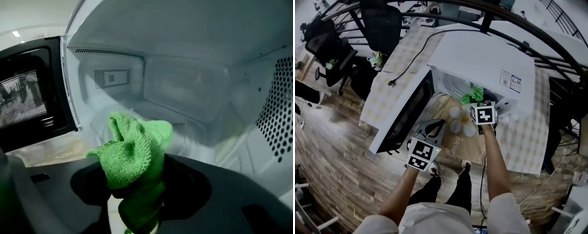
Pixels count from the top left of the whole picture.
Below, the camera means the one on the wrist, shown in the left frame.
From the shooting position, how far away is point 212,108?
21.9 cm

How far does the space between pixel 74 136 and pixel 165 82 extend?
32.5 cm

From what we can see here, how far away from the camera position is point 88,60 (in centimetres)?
15.1

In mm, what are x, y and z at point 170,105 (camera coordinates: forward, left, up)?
(302, -85, 41)

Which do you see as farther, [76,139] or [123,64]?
[123,64]

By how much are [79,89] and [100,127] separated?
105 millimetres

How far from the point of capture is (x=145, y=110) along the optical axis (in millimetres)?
274

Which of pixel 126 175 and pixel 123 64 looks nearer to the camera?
pixel 126 175

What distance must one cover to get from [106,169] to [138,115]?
19.0cm

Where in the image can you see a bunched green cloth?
(131,151)

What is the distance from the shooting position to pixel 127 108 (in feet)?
0.867

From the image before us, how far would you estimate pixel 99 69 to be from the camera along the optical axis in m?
0.195

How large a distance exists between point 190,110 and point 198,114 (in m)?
0.027

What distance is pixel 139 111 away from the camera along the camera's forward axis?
0.261 m

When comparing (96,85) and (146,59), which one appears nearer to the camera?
(96,85)

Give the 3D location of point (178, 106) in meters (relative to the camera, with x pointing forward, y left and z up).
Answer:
(0.286, -0.108, 0.033)

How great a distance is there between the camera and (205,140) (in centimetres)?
19.6

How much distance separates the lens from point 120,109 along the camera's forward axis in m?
0.255
